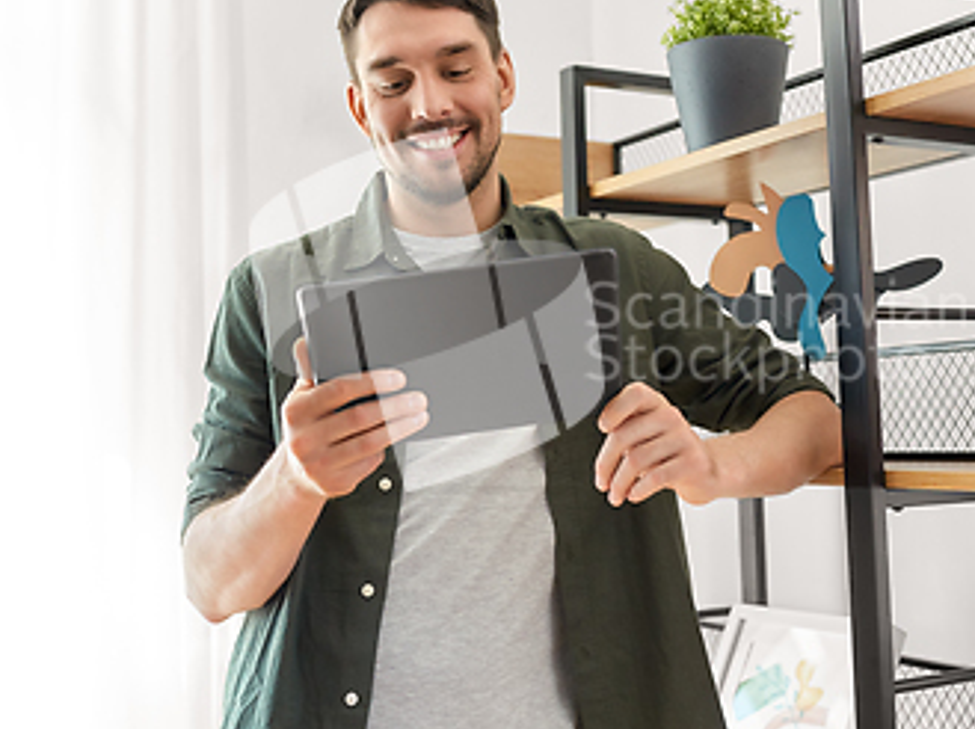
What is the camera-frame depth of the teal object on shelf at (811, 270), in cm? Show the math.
Edge pixels: (788, 196), (823, 358)
Real size across the line of sight ≈ 18.9 cm
Size in pixels = √((823 - 788)² + (358 - 196)²) = 166 px
Focal length ≈ 1190 px
Distance = focal length × real size / size in pixels = 1190 × 18.9 / 166 = 135.5 cm
